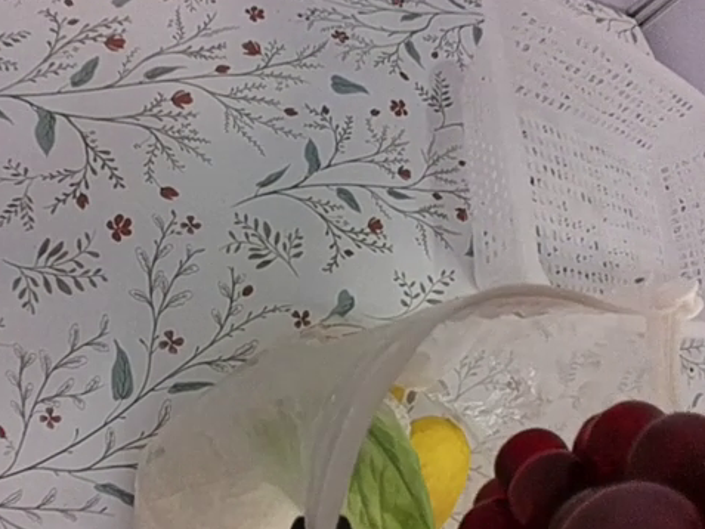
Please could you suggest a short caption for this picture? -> Produce and a white basket on floral cloth
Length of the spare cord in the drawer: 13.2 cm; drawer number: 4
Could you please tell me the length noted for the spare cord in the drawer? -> 13.2 cm
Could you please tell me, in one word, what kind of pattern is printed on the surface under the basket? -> Floral
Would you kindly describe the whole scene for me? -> A white surface printed with leafy branches and small red flowers has an empty-looking white perforated basket at the upper right. Below it is an open, pale translucent bag with something leafy and green and something yellow inside. A cluster of dark red, round, grape-like items is in the lower right corner.
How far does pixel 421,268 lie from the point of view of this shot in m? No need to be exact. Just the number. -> 0.36
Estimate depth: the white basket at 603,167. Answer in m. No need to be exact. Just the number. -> 0.48
